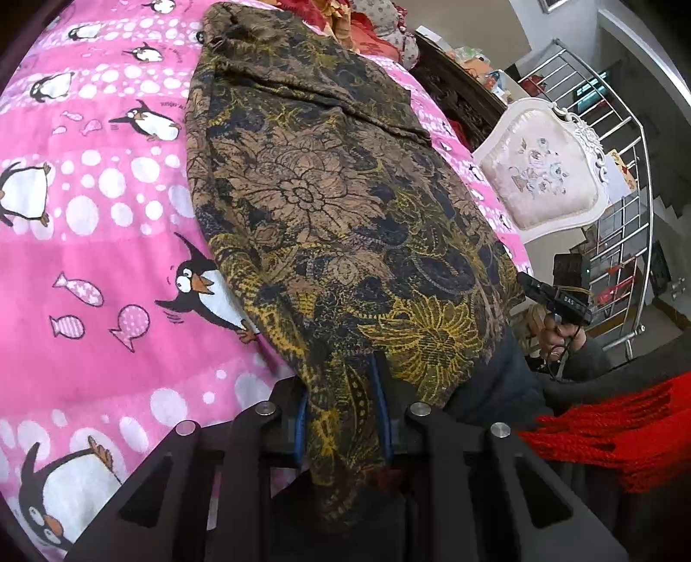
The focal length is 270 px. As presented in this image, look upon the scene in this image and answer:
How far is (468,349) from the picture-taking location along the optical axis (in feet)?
0.596

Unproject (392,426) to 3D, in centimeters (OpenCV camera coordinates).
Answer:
(1.4, 4.2, 7.4)

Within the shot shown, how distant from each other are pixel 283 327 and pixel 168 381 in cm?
5.4

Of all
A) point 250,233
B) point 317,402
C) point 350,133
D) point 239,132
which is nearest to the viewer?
point 317,402

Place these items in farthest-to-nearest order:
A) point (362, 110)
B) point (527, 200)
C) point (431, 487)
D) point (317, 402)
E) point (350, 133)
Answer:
1. point (527, 200)
2. point (362, 110)
3. point (350, 133)
4. point (317, 402)
5. point (431, 487)

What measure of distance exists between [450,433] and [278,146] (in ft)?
0.694

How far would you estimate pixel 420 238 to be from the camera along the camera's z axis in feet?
0.756

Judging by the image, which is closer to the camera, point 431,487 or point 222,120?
point 431,487

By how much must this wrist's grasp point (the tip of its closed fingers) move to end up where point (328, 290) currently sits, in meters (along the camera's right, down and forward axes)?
(-0.010, -0.035, 0.021)

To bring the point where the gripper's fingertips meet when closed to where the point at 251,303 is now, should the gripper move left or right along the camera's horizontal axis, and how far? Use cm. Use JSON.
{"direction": "left", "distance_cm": 3.9}

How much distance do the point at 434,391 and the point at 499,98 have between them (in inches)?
85.14

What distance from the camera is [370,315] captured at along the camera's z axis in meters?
0.157

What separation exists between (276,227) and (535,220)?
3.014 ft

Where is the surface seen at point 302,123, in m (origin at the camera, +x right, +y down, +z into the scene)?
(-0.041, -0.155, 0.211)

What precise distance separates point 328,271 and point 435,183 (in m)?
0.276

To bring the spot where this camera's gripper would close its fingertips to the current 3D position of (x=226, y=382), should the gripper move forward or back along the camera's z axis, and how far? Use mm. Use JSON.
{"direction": "back", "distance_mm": 30}

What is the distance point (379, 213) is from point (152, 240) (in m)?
0.173

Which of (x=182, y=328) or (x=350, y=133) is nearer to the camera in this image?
(x=182, y=328)

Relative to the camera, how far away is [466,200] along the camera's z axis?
39.1 centimetres

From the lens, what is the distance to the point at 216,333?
10.7 centimetres

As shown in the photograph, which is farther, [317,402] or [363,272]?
[363,272]

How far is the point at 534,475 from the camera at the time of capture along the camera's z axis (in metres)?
0.045

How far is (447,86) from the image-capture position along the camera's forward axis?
3.433 feet

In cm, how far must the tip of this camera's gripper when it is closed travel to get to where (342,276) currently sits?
5.4

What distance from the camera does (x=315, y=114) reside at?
230 mm

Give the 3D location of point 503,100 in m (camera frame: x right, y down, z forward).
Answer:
(1.187, -1.440, 1.364)

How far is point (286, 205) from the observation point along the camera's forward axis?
0.539 ft
